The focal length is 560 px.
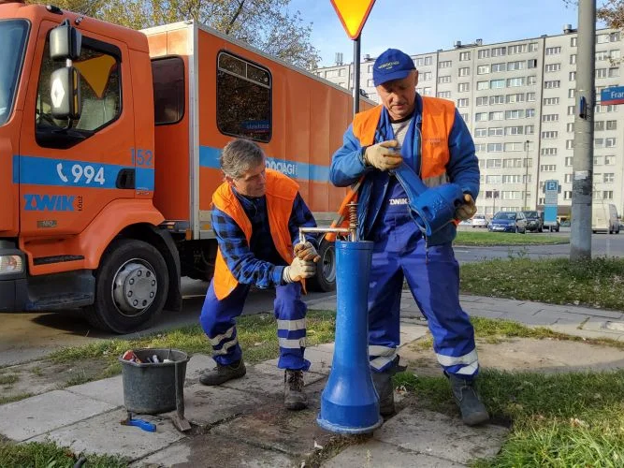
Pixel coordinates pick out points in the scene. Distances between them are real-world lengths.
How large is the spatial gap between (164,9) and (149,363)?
46.0 feet

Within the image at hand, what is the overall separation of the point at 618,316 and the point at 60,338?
19.6 ft

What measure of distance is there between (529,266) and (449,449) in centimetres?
730

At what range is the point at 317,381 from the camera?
3672mm

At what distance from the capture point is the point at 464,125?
2.94 m

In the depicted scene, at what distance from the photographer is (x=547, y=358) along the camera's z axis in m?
4.36

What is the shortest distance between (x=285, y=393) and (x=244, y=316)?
3.02m

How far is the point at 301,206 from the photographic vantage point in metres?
3.48

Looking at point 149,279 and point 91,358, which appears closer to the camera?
point 91,358

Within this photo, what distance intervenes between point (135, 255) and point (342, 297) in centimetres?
361

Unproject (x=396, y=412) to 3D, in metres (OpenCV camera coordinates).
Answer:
(0.46, 0.98, 3.08)

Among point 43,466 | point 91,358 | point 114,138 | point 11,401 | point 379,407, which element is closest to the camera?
point 43,466

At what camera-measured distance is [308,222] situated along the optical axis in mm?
3481

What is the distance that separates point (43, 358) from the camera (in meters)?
4.47

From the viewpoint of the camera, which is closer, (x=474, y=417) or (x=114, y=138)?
(x=474, y=417)

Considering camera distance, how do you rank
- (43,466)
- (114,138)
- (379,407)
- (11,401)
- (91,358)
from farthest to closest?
(114,138), (91,358), (11,401), (379,407), (43,466)

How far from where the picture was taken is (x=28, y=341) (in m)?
5.36

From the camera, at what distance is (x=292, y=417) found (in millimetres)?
3035

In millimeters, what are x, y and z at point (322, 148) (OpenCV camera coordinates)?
(164, -1377, 8952)

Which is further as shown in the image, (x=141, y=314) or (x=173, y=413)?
(x=141, y=314)

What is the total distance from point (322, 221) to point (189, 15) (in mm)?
8984

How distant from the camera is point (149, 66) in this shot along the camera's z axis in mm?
5833

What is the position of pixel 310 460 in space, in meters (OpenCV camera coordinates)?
(-0.01, 1.02, 2.51)
